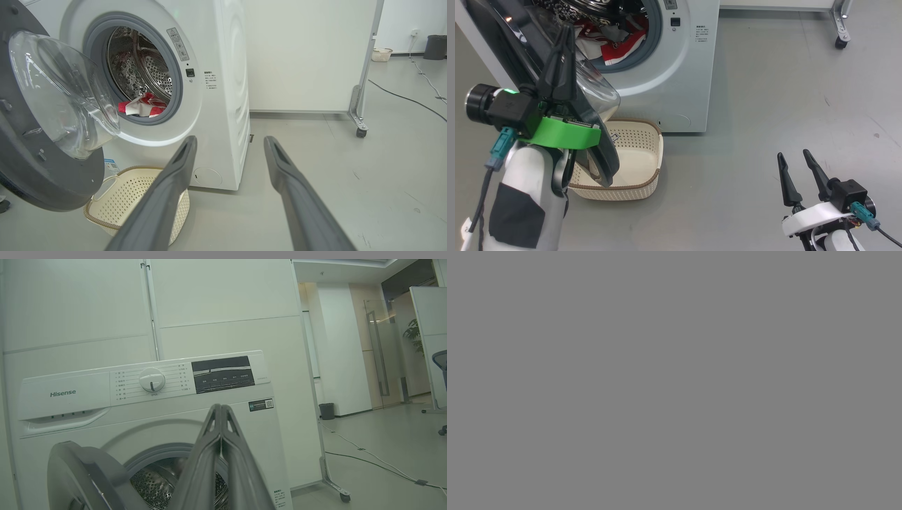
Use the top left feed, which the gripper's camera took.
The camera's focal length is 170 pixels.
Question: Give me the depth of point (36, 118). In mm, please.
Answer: 254 millimetres, roughly.

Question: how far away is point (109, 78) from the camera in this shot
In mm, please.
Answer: It's roughly 560 millimetres from the lens.

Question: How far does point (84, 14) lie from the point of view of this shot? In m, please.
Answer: Its depth is about 0.430 metres.

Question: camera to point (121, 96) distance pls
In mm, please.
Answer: About 586 millimetres from the camera.

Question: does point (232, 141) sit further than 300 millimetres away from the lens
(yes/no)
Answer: yes

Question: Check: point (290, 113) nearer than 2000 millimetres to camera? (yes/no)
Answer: yes

